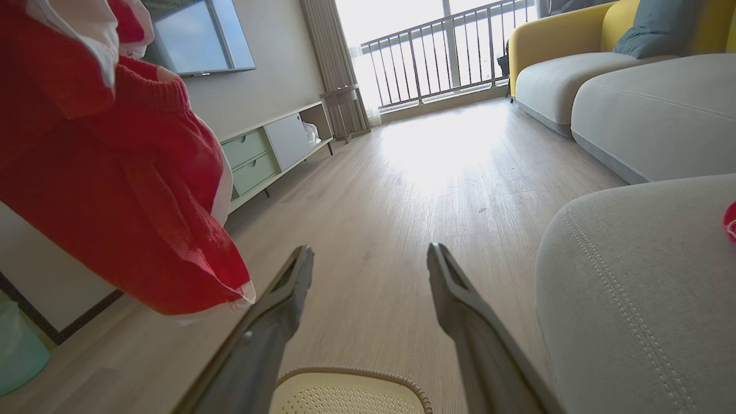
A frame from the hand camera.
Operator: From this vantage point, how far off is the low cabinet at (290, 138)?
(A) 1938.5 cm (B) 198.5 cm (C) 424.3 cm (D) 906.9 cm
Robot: (B) 198.5 cm
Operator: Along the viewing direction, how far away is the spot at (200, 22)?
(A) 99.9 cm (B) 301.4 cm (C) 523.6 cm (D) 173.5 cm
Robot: (D) 173.5 cm
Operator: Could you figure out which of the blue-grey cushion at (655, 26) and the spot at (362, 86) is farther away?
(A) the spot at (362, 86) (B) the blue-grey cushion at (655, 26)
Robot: (A) the spot at (362, 86)
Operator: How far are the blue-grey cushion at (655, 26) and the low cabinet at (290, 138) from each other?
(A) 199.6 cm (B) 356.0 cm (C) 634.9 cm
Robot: (A) 199.6 cm
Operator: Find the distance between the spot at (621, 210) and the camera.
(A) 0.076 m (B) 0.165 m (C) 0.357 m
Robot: (C) 0.357 m
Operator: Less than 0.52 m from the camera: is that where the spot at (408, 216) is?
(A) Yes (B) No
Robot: (B) No
